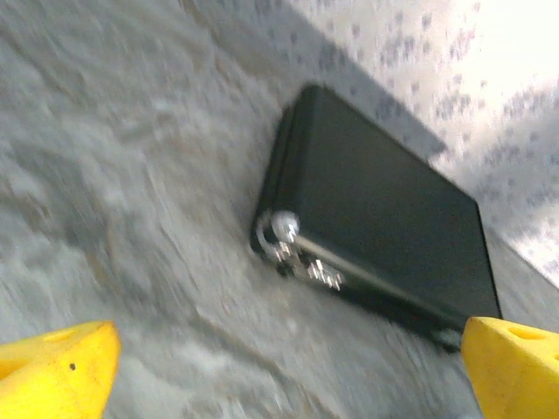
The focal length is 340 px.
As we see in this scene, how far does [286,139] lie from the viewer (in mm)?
331

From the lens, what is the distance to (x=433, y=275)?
33.1cm

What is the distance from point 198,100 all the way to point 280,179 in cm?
13.1

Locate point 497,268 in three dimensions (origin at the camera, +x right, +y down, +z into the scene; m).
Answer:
(0.355, 0.097, 0.564)

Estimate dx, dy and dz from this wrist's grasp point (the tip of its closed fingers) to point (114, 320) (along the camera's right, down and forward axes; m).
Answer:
(-0.110, 0.036, 0.126)

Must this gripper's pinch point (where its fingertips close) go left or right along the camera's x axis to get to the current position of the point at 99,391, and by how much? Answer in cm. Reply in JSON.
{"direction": "left", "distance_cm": 4.7}

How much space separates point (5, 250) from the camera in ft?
0.667

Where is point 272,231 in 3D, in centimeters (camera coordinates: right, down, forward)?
(-0.9, 1.7, 26.2)

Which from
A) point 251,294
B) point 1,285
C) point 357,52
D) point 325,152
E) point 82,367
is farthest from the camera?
point 357,52

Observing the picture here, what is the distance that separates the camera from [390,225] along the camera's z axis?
0.326 meters

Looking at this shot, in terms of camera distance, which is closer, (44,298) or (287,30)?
(44,298)

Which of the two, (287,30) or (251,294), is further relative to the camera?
(287,30)

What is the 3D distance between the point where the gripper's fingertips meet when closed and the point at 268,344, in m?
0.195

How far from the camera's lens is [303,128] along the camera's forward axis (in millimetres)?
319

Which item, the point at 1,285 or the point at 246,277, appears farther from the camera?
the point at 246,277

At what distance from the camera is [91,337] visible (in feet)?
0.267

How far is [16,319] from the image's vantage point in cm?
19.2

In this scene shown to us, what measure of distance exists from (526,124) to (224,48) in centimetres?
42.5

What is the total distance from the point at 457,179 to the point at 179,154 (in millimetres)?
466

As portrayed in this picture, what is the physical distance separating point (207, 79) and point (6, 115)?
0.186 m

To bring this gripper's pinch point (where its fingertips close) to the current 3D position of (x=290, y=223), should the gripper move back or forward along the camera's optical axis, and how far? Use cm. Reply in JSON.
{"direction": "forward", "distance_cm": 16.3}

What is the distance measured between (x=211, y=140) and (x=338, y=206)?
13.8cm

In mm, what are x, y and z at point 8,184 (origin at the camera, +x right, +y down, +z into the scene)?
(-178, -16, 219)

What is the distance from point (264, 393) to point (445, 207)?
294mm

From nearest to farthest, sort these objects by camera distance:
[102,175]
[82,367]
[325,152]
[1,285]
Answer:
[82,367] < [1,285] < [102,175] < [325,152]

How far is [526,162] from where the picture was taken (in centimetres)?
51.8

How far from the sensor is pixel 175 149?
304 mm
